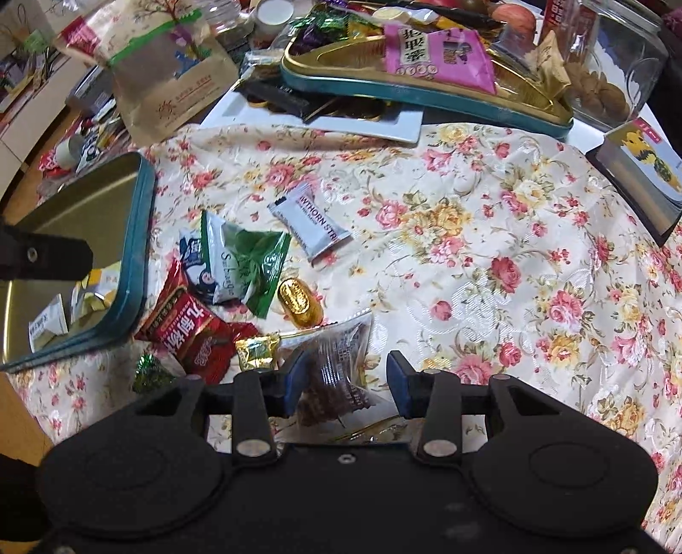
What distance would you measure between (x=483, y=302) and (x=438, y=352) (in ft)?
0.15

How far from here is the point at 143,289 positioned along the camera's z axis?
9.03 inches

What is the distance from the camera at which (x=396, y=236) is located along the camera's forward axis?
0.22 m

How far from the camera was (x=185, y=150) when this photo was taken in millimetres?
269

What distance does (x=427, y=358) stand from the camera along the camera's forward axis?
181mm

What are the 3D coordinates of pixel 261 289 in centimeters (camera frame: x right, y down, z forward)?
(-6.0, 0.6, 21.4)

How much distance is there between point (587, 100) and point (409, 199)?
284 mm

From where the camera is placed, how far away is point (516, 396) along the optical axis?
0.250ft

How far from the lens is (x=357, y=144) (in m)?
0.26

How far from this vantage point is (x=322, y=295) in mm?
212

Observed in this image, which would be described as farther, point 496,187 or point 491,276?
point 496,187

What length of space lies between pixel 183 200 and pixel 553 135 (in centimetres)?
35.9

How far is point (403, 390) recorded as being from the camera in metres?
0.10

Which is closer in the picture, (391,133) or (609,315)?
(609,315)

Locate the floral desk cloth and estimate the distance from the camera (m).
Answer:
(489,255), 0.204 m

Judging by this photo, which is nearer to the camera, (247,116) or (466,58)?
(466,58)

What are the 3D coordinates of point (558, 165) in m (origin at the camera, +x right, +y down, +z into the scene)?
(0.190, -0.104, 0.230)

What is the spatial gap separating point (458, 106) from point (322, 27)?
14.9cm
